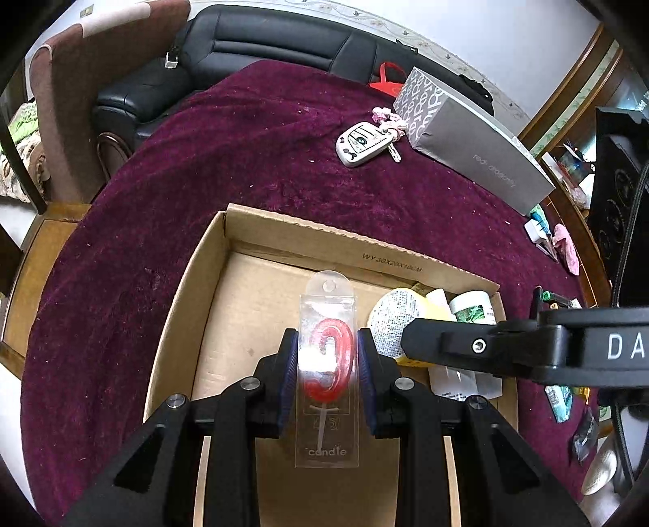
<question>Distance of point (522, 150) from camera < 20 cm?</question>
<answer>No.</answer>
<question>what depth is point (151, 183) at</question>
<answer>13.5 cm.</answer>
<question>How far away does point (207, 131) sit from the point where this was shot?</question>
<answer>17.7 cm.</answer>
